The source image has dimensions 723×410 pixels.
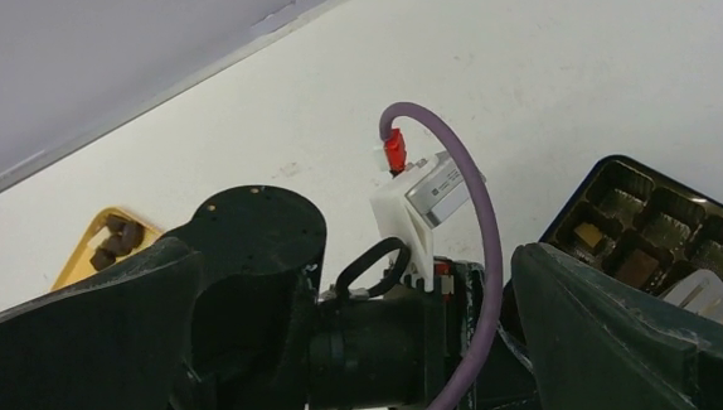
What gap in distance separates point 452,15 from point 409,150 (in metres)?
0.181

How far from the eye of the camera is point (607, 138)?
523 mm

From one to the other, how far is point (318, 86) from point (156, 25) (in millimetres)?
248

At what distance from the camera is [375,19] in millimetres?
693

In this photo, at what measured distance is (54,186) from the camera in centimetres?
83.4

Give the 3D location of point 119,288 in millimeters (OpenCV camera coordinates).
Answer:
(-46, 16, 105)

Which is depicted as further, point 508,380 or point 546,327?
point 508,380

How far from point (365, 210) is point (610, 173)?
0.250 meters

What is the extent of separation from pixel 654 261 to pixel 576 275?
1.282 ft

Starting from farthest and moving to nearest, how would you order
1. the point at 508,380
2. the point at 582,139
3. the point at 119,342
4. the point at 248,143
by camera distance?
the point at 248,143 → the point at 582,139 → the point at 508,380 → the point at 119,342

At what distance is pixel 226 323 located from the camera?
0.732 feet

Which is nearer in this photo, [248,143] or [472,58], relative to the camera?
[472,58]

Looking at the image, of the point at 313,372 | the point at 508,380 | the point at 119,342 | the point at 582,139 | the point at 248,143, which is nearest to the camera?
the point at 119,342

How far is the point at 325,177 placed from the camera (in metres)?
0.638

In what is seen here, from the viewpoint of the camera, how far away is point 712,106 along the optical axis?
49.4 cm

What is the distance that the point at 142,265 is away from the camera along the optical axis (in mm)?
121

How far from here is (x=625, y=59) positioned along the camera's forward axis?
0.542 m

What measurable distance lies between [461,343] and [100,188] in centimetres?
67.2

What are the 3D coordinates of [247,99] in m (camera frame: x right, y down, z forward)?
(-0.154, -0.143, 0.734)

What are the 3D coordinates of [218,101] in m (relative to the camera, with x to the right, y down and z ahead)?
(-0.198, -0.144, 0.755)

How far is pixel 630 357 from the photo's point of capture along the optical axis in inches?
3.49

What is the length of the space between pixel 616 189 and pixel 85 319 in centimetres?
48.4

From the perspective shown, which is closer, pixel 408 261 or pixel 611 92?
pixel 408 261
